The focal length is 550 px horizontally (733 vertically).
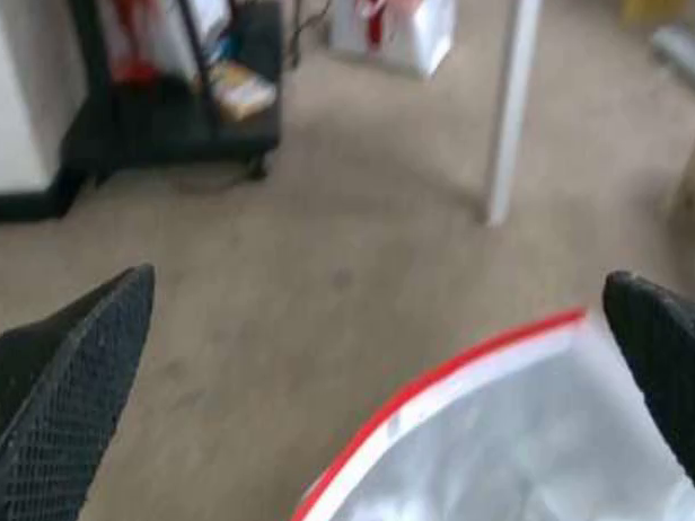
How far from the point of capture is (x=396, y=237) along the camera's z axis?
3.165 ft

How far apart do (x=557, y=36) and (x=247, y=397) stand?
1308 mm

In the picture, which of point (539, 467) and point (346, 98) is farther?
point (346, 98)

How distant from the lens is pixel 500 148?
90.7cm

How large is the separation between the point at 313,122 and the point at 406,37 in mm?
322

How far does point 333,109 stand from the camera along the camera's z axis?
1282mm

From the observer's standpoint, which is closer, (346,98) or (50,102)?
(50,102)

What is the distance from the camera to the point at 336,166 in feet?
3.679

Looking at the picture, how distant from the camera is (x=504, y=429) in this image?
38.1 cm

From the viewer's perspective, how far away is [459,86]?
1380mm

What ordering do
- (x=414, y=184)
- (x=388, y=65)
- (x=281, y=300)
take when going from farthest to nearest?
(x=388, y=65) > (x=414, y=184) > (x=281, y=300)

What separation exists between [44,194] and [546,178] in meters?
0.942

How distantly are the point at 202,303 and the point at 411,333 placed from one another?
0.322m

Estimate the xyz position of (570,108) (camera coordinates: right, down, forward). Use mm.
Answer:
(520, -265, 1291)

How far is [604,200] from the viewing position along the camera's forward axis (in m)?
1.033

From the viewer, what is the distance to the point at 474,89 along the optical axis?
53.53 inches

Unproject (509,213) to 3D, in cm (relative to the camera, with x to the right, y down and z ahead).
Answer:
(29.6, -6.4, 100.9)

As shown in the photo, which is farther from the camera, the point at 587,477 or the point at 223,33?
the point at 223,33

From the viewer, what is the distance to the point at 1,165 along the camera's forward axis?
3.088ft

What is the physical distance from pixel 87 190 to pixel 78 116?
0.397ft

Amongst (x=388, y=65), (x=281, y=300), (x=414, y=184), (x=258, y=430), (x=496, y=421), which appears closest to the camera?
(x=496, y=421)

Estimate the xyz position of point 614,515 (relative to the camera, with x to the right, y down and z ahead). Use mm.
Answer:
(198, 142, 411)

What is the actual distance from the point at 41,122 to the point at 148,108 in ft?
0.690
